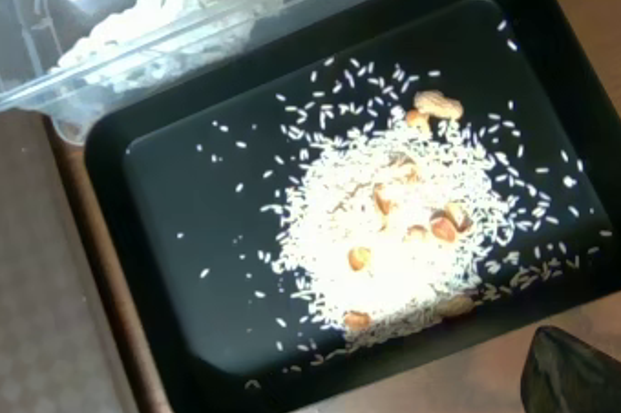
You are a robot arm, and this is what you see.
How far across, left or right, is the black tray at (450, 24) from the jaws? Right 13.5cm.
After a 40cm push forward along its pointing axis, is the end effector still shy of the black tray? No.
